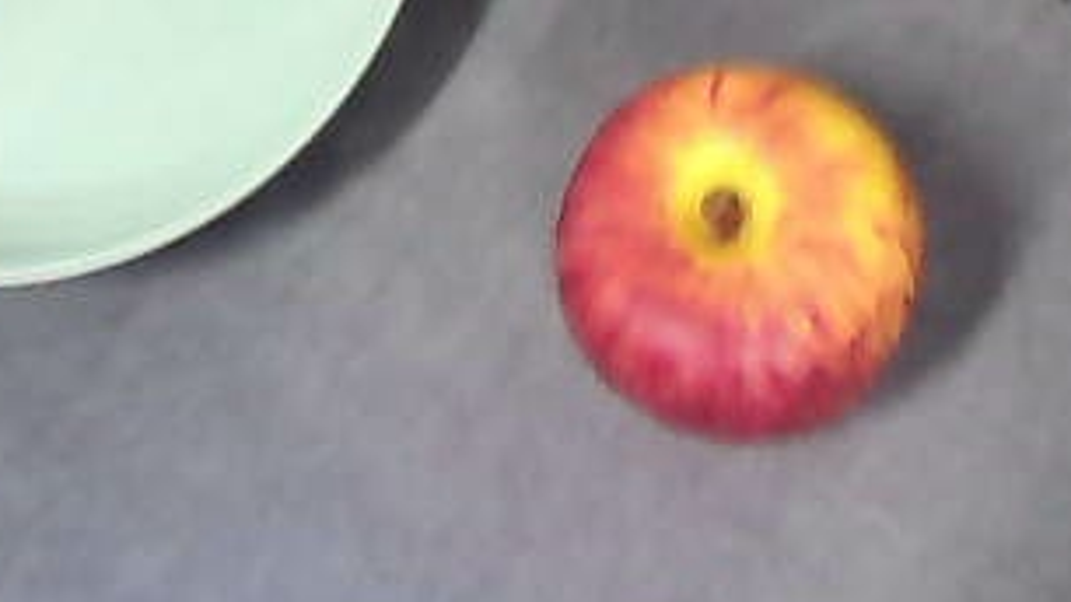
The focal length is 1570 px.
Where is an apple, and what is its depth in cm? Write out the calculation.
Location: (740, 229)
Endpoints: (694, 427), (783, 71)
Apparent span = sqrt((783 - 694)^2 + (427 - 71)^2) = 367 px
True span ≈ 6.9 cm
Depth = focal length * true span / apparent span = 1570 * 6.9 / 367 = 29.5 cm
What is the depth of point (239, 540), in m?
0.362
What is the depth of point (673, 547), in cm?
34.9
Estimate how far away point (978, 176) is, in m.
0.348
